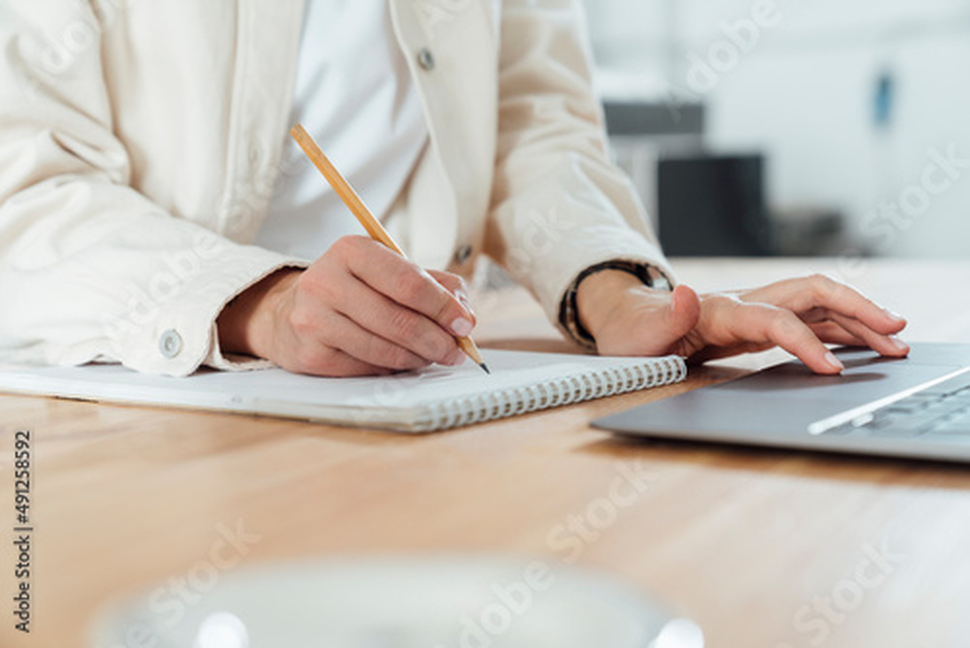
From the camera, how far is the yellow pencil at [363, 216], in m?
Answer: The camera is 0.885 metres from the yellow pencil at [363, 216].
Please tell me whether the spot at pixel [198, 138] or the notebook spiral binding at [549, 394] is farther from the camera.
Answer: The spot at pixel [198, 138] lies farther out.
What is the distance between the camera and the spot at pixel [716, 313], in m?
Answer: It's roughly 0.958 metres from the lens.
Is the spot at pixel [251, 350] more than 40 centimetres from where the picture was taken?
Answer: Yep.
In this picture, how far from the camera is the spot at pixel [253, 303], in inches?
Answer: That's 37.2 inches.
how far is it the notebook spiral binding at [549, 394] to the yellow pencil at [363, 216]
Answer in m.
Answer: They're about 0.144 metres apart.
